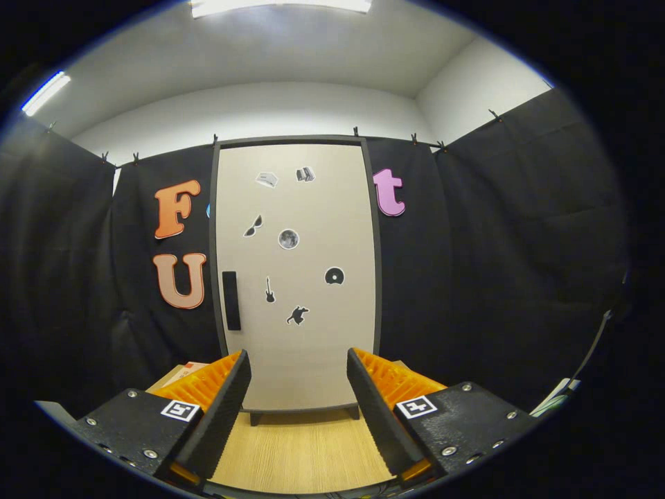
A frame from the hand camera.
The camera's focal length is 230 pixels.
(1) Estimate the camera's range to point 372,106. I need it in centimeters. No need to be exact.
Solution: 130 centimeters
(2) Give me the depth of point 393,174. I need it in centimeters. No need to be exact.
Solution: 120 centimeters
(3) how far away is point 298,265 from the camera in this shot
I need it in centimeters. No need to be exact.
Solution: 45 centimeters
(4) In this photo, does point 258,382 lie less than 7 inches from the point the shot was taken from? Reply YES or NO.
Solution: NO
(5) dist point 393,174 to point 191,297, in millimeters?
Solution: 1304 millimeters
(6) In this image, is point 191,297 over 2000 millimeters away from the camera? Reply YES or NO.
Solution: NO
